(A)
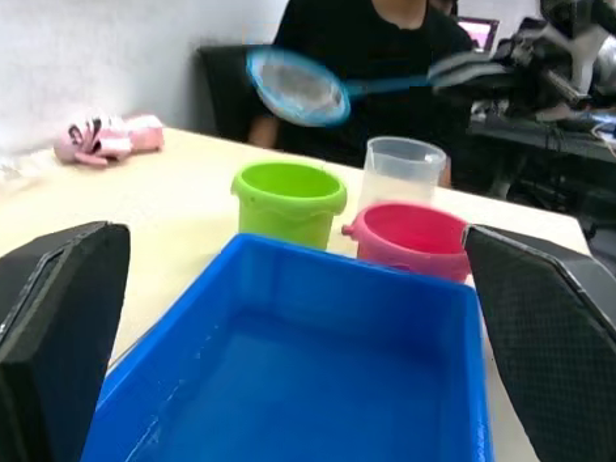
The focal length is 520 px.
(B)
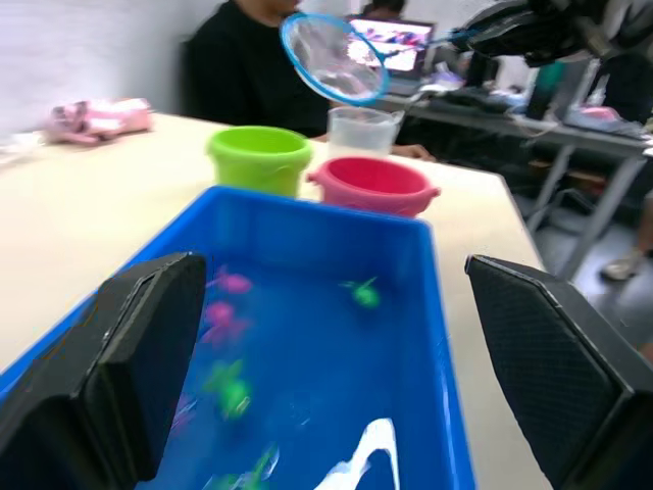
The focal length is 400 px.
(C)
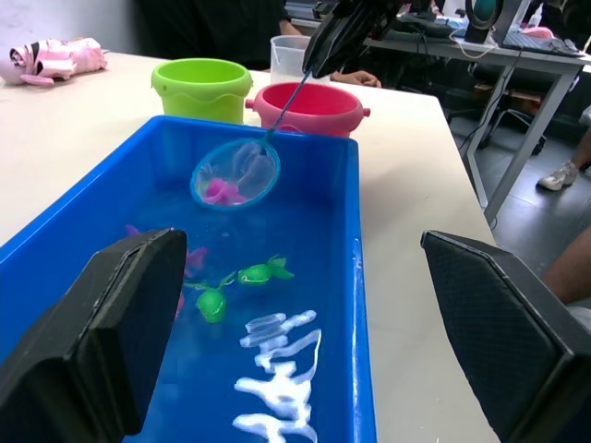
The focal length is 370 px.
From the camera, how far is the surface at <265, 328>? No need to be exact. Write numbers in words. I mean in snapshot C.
Twenty-two centimetres.
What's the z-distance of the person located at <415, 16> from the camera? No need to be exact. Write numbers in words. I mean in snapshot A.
Ninety-five centimetres.
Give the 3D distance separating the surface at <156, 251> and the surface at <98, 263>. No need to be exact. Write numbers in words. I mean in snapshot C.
One centimetre.
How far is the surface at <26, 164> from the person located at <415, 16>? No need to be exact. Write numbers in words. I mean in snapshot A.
Seventy-two centimetres.
